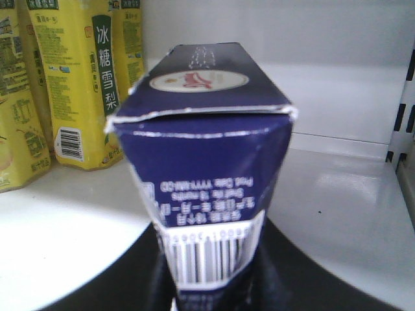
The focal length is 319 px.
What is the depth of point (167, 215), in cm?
7.6
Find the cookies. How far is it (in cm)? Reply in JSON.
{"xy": [201, 142], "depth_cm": 6.8}
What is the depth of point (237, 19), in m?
0.33
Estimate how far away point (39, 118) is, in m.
0.30
